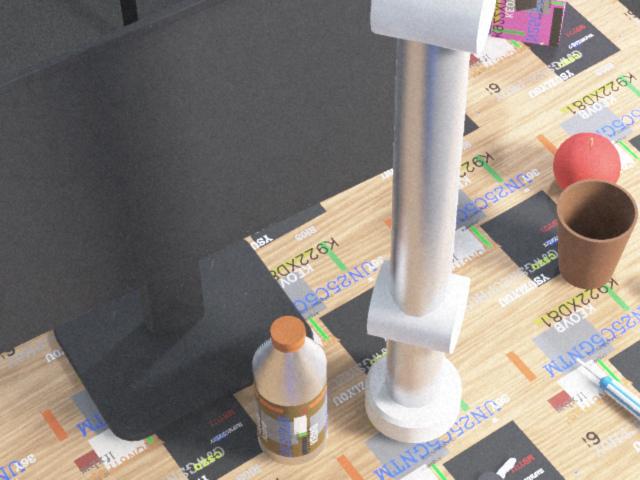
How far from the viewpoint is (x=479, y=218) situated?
66.92 inches

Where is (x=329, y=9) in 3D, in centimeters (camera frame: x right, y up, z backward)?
(0.8, 19.3, -137.2)

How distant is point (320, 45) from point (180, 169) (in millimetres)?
162

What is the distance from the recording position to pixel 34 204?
1345mm

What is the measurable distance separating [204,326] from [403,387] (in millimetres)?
226

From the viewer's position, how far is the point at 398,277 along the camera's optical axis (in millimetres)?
1368

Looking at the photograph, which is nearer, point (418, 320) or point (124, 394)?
point (418, 320)

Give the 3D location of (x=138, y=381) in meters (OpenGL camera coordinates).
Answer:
(-0.174, -0.136, -1.570)

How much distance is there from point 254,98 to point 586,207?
407 mm

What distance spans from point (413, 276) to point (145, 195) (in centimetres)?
24.7

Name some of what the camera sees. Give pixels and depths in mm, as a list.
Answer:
- bottle [290,394]: 1427 mm

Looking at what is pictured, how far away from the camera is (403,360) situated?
1.461 meters

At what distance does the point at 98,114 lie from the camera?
4.297 feet

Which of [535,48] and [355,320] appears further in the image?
[535,48]

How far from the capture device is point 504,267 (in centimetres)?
166.1

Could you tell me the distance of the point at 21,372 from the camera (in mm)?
1590

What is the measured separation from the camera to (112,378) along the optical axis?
61.91 inches

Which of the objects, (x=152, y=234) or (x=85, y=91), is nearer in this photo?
(x=85, y=91)
